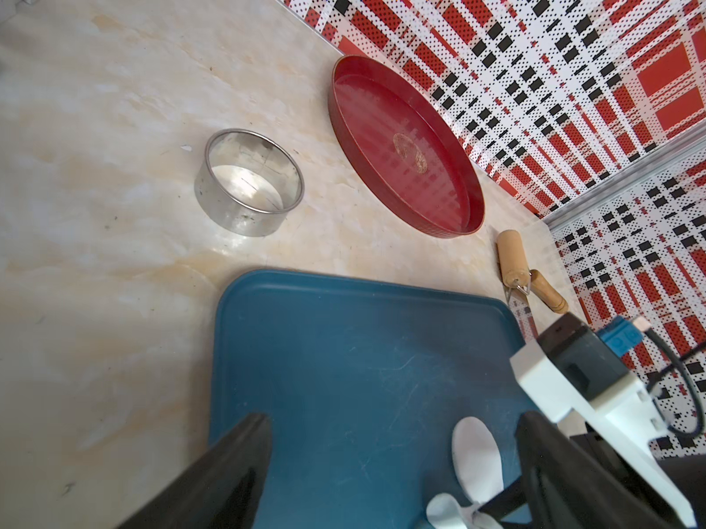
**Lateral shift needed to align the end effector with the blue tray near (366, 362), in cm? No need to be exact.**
Should be 2cm to the left.

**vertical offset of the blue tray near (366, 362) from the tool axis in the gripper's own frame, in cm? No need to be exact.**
Move 9cm down.

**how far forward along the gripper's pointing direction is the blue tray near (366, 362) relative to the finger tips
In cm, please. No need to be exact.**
11cm forward.

